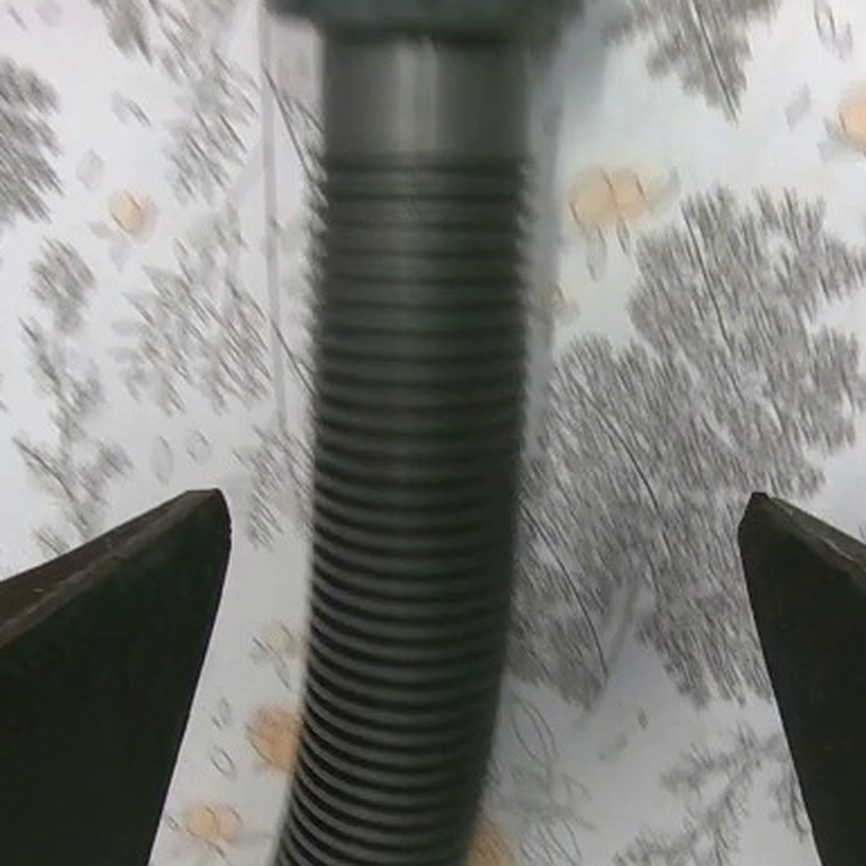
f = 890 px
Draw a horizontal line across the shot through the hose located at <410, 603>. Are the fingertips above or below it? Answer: Above.
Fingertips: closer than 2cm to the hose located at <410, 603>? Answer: No.
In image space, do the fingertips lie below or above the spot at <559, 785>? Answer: Above.
